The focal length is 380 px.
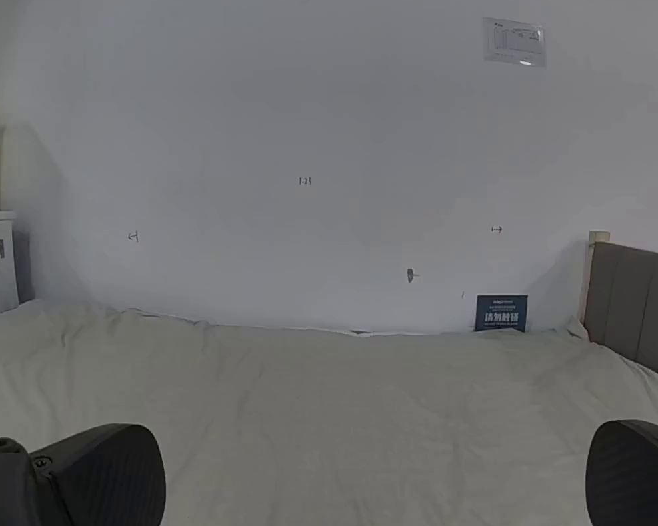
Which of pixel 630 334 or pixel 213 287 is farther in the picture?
pixel 213 287

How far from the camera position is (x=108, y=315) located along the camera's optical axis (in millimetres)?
1139

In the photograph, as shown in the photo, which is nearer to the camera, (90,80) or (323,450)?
(323,450)

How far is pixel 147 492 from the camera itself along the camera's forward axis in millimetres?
77

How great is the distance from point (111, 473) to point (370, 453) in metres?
0.557

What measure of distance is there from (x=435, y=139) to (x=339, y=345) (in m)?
0.677

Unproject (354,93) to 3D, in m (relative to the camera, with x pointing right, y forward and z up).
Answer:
(0.069, 1.094, 0.526)

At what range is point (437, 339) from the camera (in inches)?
41.63

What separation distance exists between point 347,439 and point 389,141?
0.853 meters

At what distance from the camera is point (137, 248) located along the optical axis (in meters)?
1.264

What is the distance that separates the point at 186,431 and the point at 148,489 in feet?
1.959

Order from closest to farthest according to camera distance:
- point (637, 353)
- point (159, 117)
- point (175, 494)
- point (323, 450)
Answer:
point (175, 494) < point (323, 450) < point (637, 353) < point (159, 117)

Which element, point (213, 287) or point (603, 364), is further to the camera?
point (213, 287)

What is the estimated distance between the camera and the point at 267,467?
20.25 inches

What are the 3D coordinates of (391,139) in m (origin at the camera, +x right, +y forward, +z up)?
(0.186, 1.101, 0.376)

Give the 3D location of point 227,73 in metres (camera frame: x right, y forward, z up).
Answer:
(-0.356, 1.135, 0.622)

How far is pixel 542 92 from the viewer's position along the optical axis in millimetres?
1008

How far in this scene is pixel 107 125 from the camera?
122.0 cm

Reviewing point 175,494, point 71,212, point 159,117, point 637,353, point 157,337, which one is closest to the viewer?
point 175,494

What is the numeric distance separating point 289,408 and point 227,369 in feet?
0.755

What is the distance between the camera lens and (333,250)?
117.2 cm

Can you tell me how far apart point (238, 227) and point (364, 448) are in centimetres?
83.2

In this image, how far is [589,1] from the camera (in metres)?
0.914
